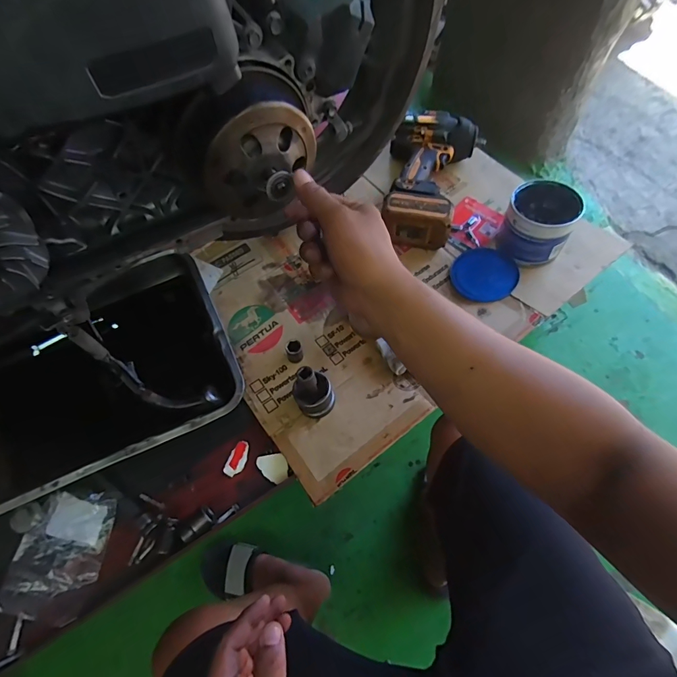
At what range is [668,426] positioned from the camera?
100.1 cm

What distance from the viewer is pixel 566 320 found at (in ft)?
3.723

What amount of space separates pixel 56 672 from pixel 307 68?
1199 millimetres

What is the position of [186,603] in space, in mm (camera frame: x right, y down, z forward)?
(-350, 608, 878)

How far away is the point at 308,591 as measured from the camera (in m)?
0.697

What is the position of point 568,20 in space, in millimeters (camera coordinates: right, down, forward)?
(637, -884, 1063)

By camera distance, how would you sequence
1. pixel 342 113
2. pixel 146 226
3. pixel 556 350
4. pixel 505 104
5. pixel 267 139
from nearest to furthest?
1. pixel 267 139
2. pixel 146 226
3. pixel 342 113
4. pixel 556 350
5. pixel 505 104

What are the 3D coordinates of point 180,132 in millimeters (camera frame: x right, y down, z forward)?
(-137, -178, 332)

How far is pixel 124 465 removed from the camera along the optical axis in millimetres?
504

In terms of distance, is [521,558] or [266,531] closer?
[521,558]

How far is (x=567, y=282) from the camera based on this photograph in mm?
598

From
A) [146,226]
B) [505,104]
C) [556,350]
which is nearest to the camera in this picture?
[146,226]

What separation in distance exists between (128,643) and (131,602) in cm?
8.0

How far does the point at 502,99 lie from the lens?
1.371 metres

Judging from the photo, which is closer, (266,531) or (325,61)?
(325,61)

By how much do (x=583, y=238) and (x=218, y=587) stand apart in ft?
3.371

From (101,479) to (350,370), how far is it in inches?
14.26

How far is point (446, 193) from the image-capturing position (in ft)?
2.336

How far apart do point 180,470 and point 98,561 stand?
0.452ft

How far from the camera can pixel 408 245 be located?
2.146 ft

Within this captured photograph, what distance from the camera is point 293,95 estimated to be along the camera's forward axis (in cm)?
36.0

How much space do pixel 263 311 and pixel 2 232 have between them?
1.112 ft

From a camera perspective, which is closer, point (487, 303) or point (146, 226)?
point (146, 226)
